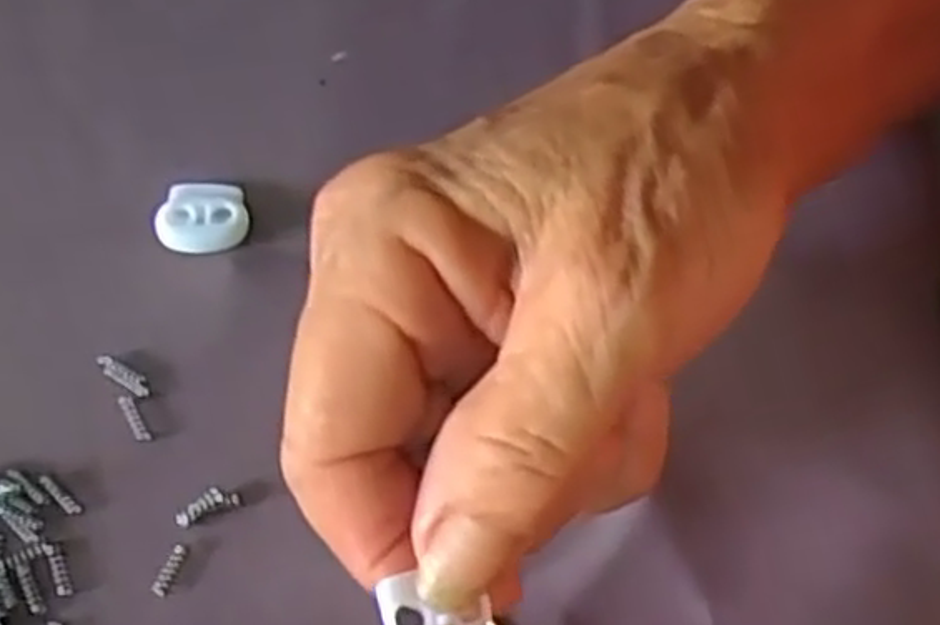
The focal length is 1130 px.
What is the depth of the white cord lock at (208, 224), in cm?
27.7
